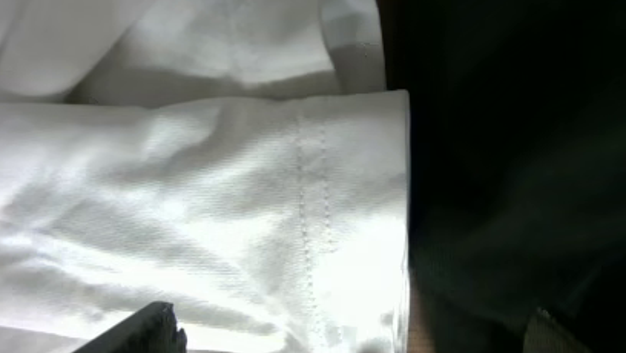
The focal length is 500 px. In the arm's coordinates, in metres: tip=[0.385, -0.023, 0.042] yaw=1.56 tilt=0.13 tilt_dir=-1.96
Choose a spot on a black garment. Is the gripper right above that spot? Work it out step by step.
Black garment: pixel (620, 51)
Spot straight below the gripper: (364, 254)
Error right in the image ≈ 0.052 m
Error up in the image ≈ 0.048 m
Image right, in the arm's axes = (cos(yaw), sin(yaw)) = (cos(1.56), sin(1.56)) = (0.011, 1.000)
Image up, in the arm's axes = (-sin(yaw), cos(yaw)) = (-1.000, 0.011)
Move = error right · image right + error up · image up = 0.052 · (0.011, 1.000) + 0.048 · (-1.000, 0.011) = (-0.047, 0.053) m
Target = tip + move = (0.385, -0.023) + (-0.047, 0.053) = (0.338, 0.030) m
Length of the move = √((-0.047)² + 0.053²) = 0.071 m
Lined up (within 0.02 m)? 0.071 ≥ 0.02, so no
